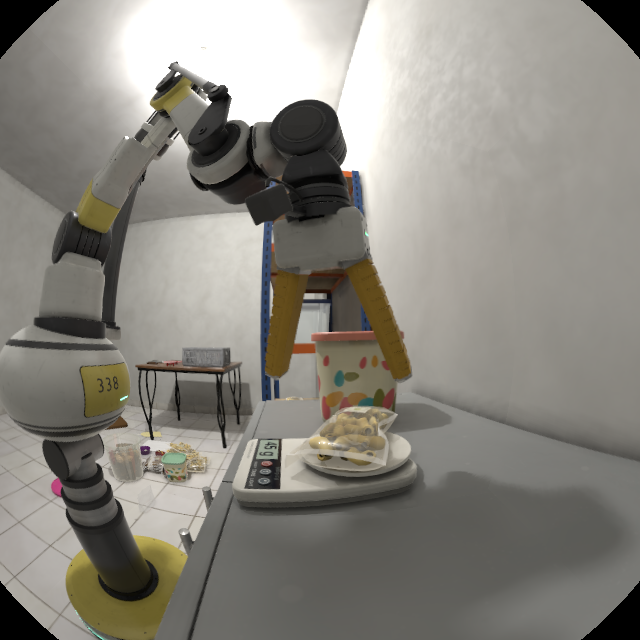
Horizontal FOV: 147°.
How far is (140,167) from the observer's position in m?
0.344

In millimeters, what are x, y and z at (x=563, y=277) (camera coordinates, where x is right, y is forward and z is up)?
(326, 216, 57)

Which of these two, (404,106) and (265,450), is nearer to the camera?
(265,450)

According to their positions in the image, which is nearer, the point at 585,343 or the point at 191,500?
the point at 585,343

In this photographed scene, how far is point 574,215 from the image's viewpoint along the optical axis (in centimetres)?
18.0

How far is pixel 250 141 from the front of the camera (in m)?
0.201

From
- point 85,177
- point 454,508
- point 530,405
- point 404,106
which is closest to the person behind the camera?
point 454,508

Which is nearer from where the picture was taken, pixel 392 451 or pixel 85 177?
pixel 392 451

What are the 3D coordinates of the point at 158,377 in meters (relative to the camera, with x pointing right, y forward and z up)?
(-2.221, 2.866, -0.791)

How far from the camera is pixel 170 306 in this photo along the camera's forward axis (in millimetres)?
2981

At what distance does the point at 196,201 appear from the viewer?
109.28 inches

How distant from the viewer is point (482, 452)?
0.776ft

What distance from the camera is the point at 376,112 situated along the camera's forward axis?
2.626 ft

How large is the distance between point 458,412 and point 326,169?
1.545 feet

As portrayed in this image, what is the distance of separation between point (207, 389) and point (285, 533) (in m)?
3.252

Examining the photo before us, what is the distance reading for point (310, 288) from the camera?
6.213ft

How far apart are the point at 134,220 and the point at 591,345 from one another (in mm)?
4502

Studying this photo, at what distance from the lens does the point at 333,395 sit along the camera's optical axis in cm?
40.6

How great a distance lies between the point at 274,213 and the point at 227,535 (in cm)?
24.0

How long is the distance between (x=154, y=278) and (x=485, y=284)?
3.756 m

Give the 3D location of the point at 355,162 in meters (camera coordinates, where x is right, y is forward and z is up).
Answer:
(0.196, 1.179, 0.872)

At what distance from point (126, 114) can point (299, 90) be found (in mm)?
1488

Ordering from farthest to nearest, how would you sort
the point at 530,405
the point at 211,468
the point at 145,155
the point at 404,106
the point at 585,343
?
1. the point at 211,468
2. the point at 404,106
3. the point at 145,155
4. the point at 530,405
5. the point at 585,343
